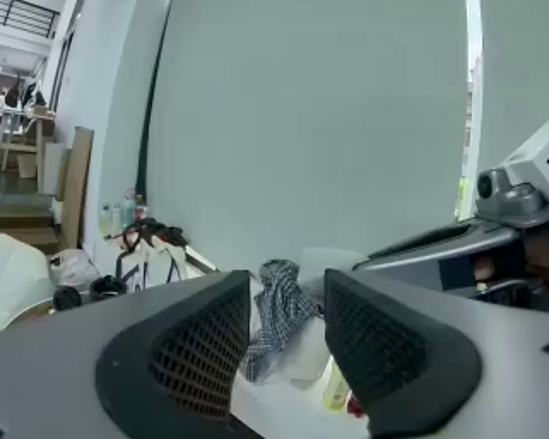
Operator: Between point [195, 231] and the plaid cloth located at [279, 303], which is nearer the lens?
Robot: the plaid cloth located at [279, 303]
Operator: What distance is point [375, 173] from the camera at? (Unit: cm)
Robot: around 69.0 centimeters
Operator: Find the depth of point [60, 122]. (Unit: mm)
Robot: around 2396 millimeters
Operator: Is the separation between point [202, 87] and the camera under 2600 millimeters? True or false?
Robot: true
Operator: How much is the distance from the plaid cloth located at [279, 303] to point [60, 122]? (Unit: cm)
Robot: around 325.5 centimeters
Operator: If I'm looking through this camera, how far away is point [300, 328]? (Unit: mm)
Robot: around 744 millimeters
